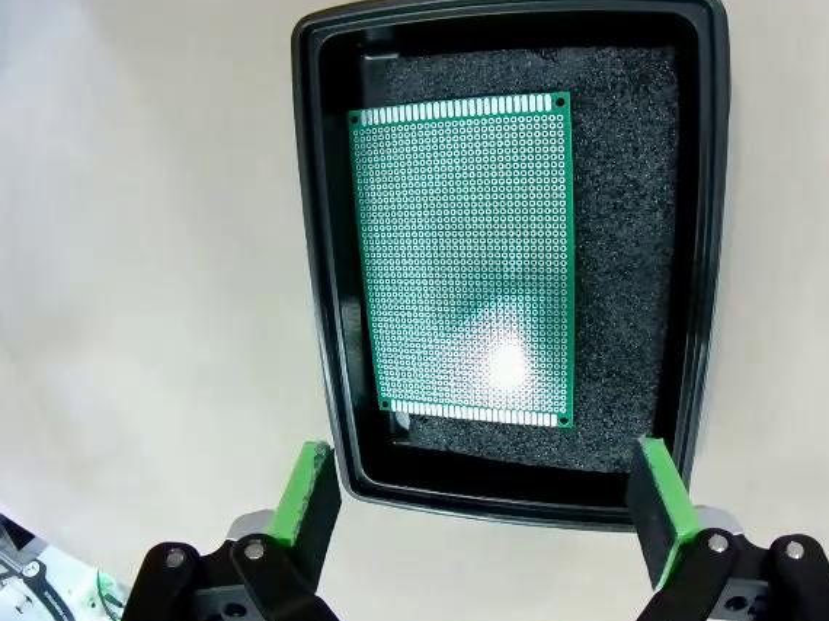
true length of the green PCB seen at <466, 256>	12 cm
required jaw opening for the green PCB seen at <466, 256>	8 cm
the shallow black tray seen at <706, 236> z-depth	15 cm
the green PCB seen at <466, 256> depth value	19 cm
